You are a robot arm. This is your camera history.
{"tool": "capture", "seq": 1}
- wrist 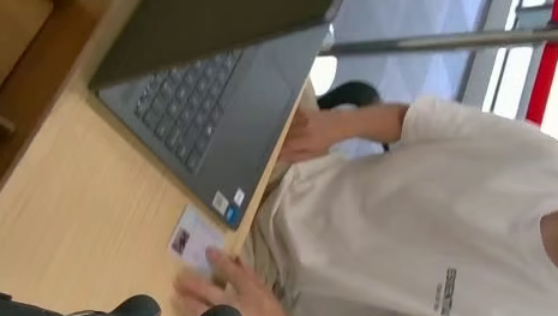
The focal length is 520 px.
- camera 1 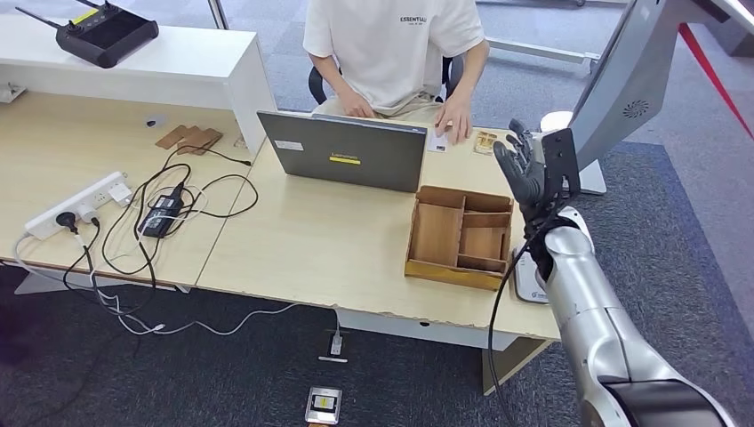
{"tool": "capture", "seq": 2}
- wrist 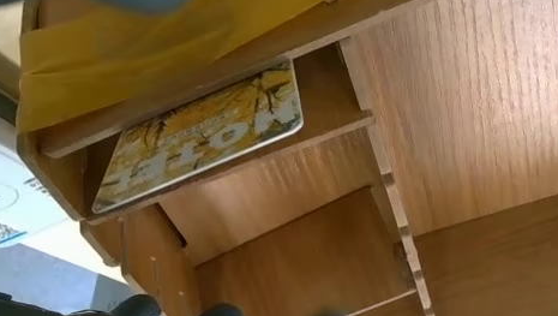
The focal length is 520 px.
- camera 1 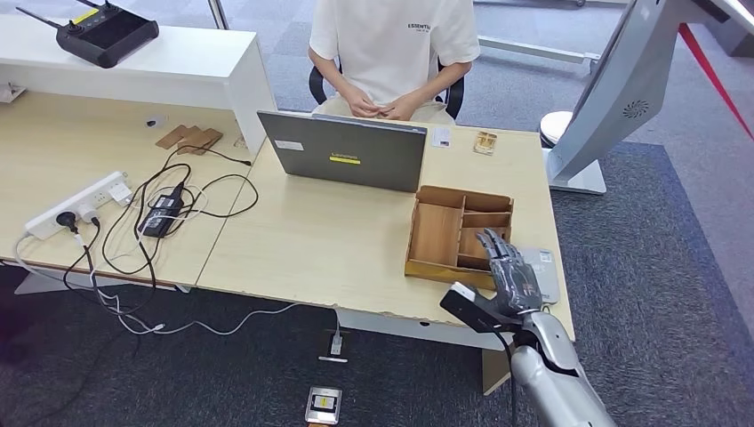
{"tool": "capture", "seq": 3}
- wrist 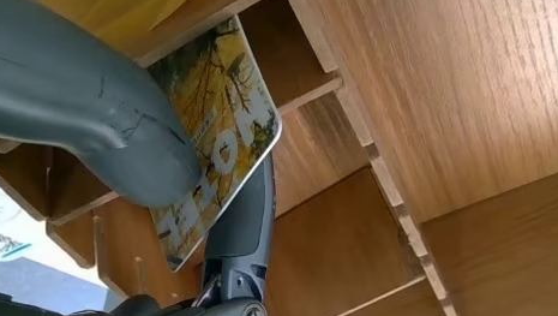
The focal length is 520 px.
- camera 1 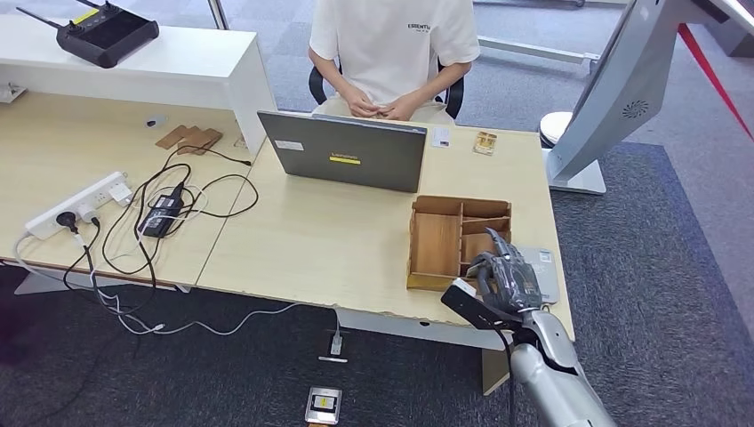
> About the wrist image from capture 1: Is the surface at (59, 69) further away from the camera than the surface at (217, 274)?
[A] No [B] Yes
A
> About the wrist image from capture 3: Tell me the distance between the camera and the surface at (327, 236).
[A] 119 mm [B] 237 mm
B
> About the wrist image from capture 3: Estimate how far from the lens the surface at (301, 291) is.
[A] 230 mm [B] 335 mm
A
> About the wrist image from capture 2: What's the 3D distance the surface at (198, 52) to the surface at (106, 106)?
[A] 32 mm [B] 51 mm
A
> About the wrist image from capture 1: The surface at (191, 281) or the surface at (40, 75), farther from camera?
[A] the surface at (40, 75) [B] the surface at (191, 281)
B
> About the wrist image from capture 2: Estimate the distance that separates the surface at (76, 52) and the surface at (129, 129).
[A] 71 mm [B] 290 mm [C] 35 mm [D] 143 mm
C
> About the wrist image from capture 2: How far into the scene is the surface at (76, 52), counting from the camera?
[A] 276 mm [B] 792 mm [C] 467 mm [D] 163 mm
D
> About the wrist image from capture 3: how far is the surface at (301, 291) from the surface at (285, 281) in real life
10 mm
